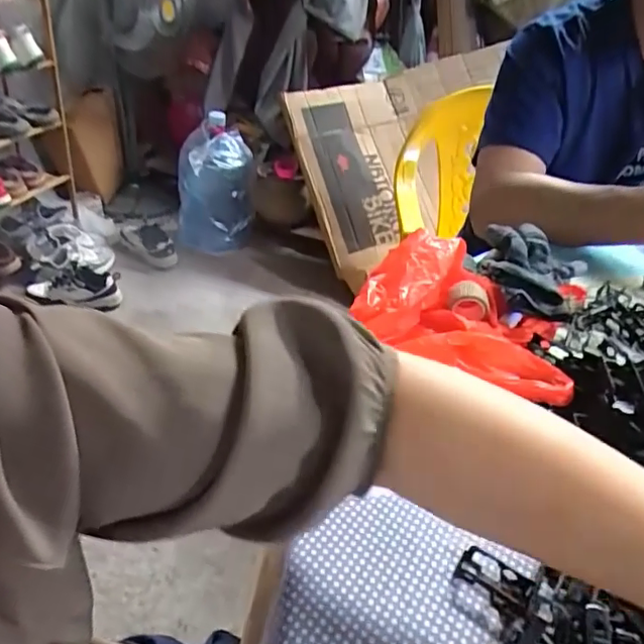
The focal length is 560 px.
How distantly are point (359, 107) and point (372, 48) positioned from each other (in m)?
0.592

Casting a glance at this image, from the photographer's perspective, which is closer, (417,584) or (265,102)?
(417,584)

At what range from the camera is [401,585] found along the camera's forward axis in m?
0.313

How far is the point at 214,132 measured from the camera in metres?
2.231

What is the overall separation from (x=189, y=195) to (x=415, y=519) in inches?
83.01

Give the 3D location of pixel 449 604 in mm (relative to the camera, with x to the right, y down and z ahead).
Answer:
(69, 153, 305)

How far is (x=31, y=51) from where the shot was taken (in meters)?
1.924

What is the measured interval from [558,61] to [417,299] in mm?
593

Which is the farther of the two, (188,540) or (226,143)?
(226,143)

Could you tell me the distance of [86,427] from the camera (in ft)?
0.713

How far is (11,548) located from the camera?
0.599 feet

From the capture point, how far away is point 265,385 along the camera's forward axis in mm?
255

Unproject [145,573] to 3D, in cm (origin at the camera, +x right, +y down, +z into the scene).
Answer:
(-35.7, 51.0, 113.8)

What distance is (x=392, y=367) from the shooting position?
26.9 centimetres

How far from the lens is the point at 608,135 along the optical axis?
0.919 metres

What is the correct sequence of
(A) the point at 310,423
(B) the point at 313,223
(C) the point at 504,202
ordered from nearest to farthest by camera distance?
(A) the point at 310,423 → (C) the point at 504,202 → (B) the point at 313,223

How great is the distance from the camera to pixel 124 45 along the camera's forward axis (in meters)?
2.387

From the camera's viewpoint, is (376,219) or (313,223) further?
(313,223)

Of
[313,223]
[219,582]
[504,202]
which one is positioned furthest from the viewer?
[313,223]

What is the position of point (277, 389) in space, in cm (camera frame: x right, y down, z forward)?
(-2.0, 3.0, 25.5)

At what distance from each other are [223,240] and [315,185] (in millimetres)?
452

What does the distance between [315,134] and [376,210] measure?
52.2 cm

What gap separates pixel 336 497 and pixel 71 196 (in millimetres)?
2514
